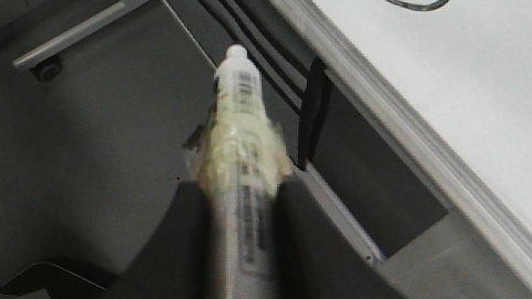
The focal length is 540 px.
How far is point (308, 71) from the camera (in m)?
0.446
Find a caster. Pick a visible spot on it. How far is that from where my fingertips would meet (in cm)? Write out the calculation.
Where the fingertips would meet: at (245, 221), depth ≈ 11.7 cm
Caster: at (50, 68), depth ≈ 122.0 cm
Ahead = object depth − fingertip depth = 122.0 − 11.7 = 110.3 cm
Right of the fingertips ≈ -43.1 cm
Down from the fingertips ≈ -4.4 cm
Distance = √(ahead² + right² + down²) = √(110.3² + (-43.1)² + (-4.4)²) = 118.5 cm
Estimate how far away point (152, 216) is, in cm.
107.7
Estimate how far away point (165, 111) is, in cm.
117.3
